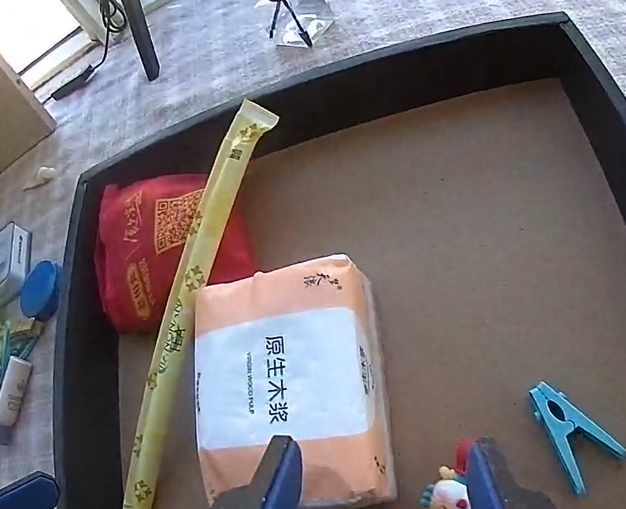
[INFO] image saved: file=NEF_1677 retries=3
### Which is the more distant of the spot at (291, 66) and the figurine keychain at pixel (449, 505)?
The spot at (291, 66).

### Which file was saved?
The saved file was NEF_1677.

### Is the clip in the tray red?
No, the clip is blue.

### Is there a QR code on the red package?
Yes, a QR code is printed on it.

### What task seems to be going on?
Picking up a small figurine

